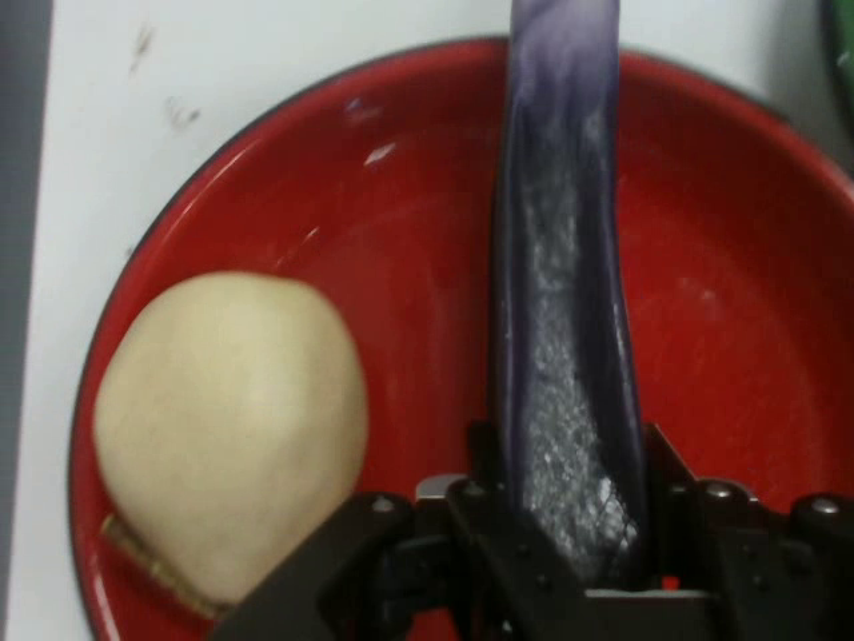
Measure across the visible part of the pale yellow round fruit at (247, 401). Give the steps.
Physical size ≈ 8.4 cm
Edge pixels: (108, 537), (338, 313)
Apparent size = sqrt((338 - 108)^2 + (537 - 313)^2) = 321 px
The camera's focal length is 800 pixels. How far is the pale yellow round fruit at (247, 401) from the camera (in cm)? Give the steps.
Depth = focal length * physical size / apparent size = 800 * 8.4 / 321 = 20.9 cm
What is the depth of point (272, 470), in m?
0.20
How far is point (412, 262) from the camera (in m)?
0.27
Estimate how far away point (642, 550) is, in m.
0.16
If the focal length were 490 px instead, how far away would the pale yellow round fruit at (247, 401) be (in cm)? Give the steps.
Depth = focal length * physical size / apparent size = 490 * 8.4 / 321 = 12.8 cm
